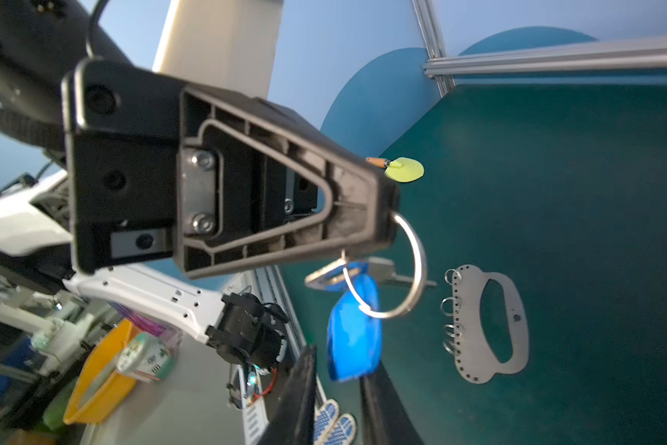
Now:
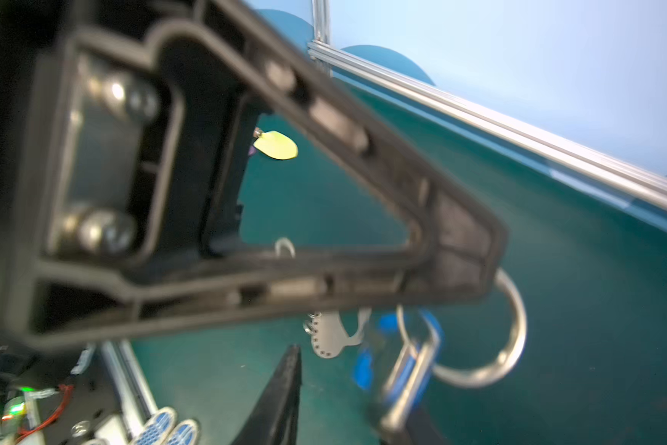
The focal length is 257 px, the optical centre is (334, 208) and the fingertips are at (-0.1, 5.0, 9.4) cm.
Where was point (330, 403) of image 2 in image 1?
[483, 434]
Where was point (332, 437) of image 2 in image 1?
out of view
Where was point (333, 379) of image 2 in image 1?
[486, 409]
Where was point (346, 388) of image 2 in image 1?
[501, 420]
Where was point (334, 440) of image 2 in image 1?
out of view
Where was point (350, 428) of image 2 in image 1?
out of view
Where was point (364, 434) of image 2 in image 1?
out of view
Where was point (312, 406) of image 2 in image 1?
[461, 432]
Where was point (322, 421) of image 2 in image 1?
out of view
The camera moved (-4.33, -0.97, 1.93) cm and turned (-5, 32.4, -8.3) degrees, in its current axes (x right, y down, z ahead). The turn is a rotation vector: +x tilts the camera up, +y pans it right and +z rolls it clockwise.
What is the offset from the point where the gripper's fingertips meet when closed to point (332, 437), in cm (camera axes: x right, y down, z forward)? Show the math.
Match in image 1: out of view, so can't triangulate
Depth by eye ~ 28.6 cm
Right of the camera ~ -0.3 cm
Down from the camera ~ 24.0 cm
From the fingertips = (right, down, depth) - fingertips = (-0.3, 24.0, 28.6) - (-0.1, 5.0, 9.4) = (-0.2, 19.0, 19.2) cm
Is that point where the fingertips would close? no
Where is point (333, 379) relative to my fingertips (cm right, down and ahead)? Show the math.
Match in image 1: (486, 409)
Lens distortion: small
Without the rotation = (486, 409) rotated by (5, -32.4, 8.3) degrees = (300, 362)
Shift in x = 300 - 333 = -33 px
Pixels from centre = 300 - 334 = -34 px
Depth = (focal length * move right - pixels from centre * move ahead) / shift = (257 * (-4.33) - (-34) * 1.93) / (-33) = (-1112.81 - (-65.62)) / (-33) = -1047.19 / (-33) = 31.7 cm
Right of the camera ~ -0.1 cm
Down from the camera ~ 19.9 cm
From the fingertips = (right, down, depth) - fingertips = (-0.1, 19.9, 31.7) - (-0.1, 5.0, 9.4) = (0.0, 14.9, 22.3) cm
Is that point where the fingertips would close? no
